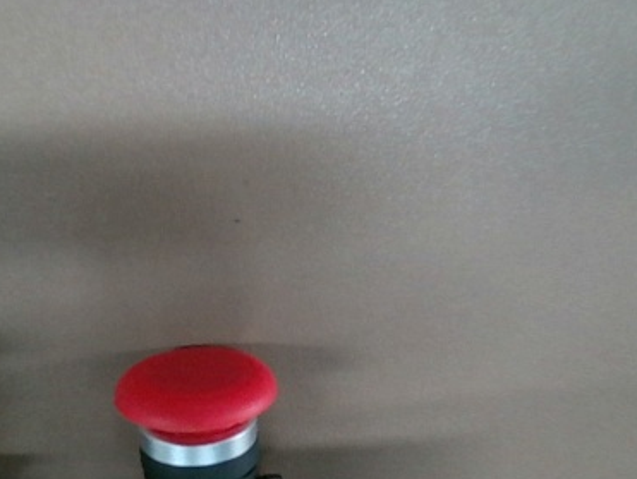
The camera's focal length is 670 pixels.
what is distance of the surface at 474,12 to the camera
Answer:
171 millimetres.
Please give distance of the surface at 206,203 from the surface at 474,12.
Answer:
81 millimetres.
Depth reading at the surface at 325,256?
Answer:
177 millimetres.
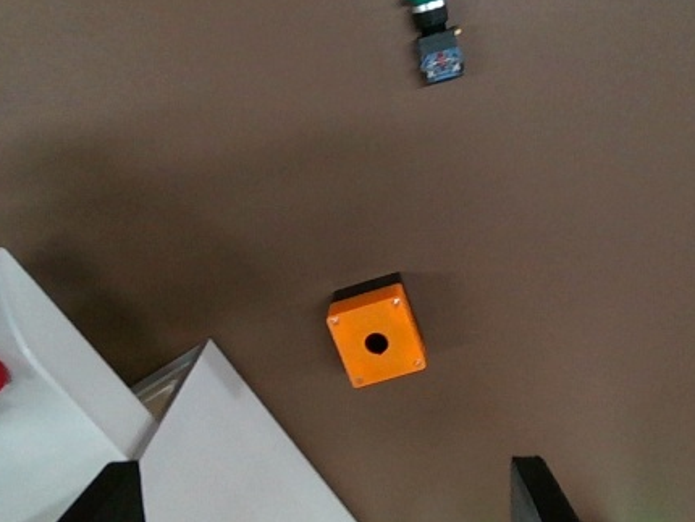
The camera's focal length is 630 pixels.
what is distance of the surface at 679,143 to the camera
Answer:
554 millimetres.
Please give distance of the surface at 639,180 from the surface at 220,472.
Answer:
461 millimetres.
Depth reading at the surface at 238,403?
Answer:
641 millimetres.
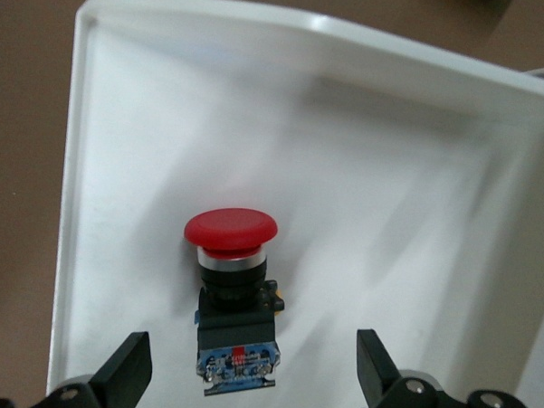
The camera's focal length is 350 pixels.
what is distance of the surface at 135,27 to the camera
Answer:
130 millimetres.
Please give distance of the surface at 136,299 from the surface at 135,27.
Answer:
118 millimetres.
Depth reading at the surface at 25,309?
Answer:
316 millimetres.
